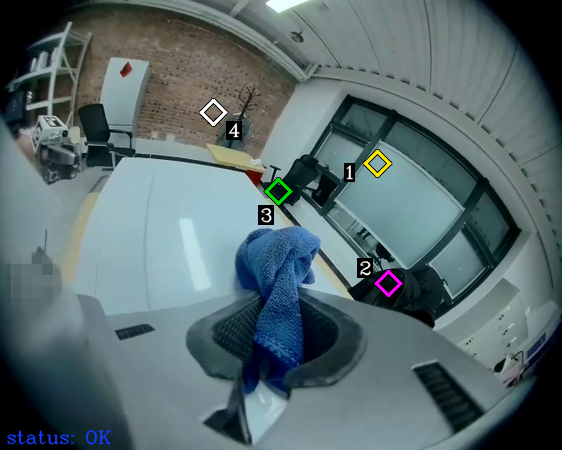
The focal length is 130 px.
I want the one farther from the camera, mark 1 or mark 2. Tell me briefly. Mark 1, I'd say.
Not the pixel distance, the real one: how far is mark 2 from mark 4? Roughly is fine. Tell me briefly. About 11 feet.
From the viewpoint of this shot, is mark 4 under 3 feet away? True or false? False.
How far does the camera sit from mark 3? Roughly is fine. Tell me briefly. About 7 feet from the camera.
